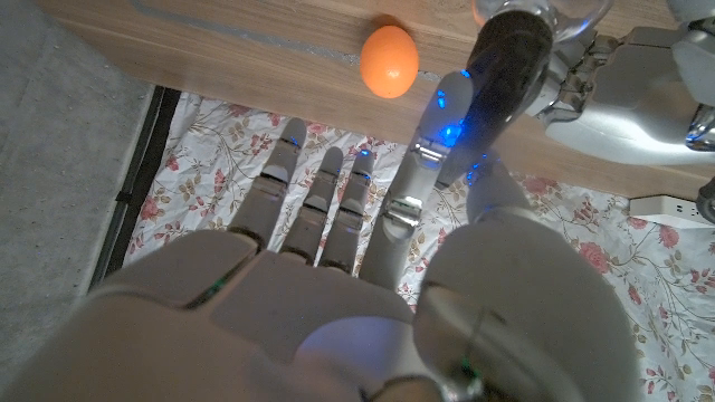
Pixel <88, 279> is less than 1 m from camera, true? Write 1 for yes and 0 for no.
1

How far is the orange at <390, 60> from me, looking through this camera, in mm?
289 mm

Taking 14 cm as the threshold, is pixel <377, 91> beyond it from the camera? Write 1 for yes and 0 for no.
1

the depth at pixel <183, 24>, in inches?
15.3 in

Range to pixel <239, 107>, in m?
0.637 m

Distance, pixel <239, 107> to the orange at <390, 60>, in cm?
49.6 cm

